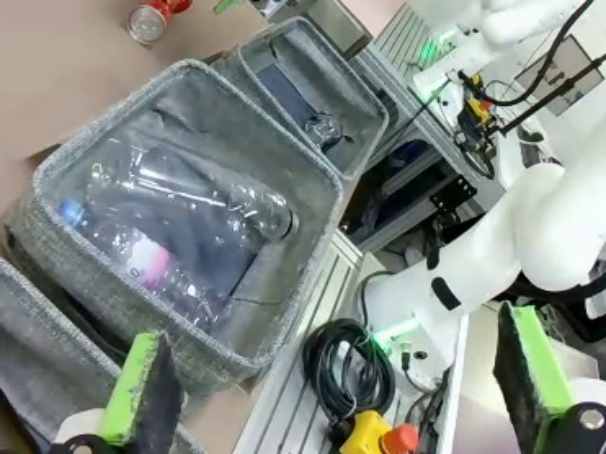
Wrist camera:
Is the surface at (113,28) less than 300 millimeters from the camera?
No.
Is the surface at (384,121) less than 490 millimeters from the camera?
No.
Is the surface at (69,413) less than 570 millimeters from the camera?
Yes.
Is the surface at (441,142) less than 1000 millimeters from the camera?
No.
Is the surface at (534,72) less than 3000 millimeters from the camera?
Yes.
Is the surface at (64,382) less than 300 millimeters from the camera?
No.
